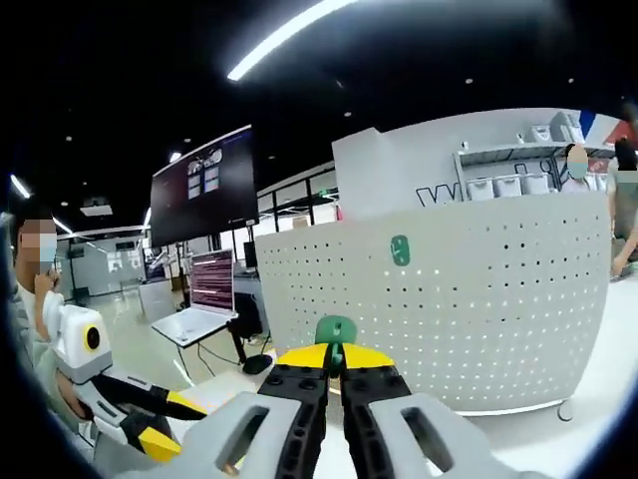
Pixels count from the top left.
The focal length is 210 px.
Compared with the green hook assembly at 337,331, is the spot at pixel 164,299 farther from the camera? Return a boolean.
True

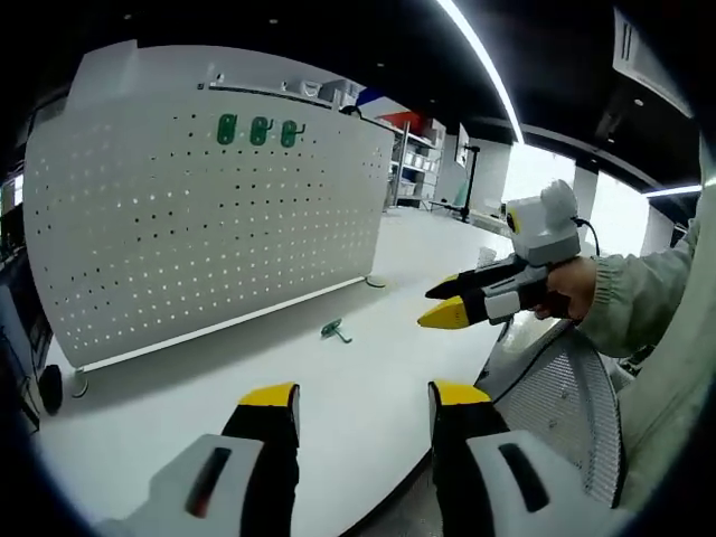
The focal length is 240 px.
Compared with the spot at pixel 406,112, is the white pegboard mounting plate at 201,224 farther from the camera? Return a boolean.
False

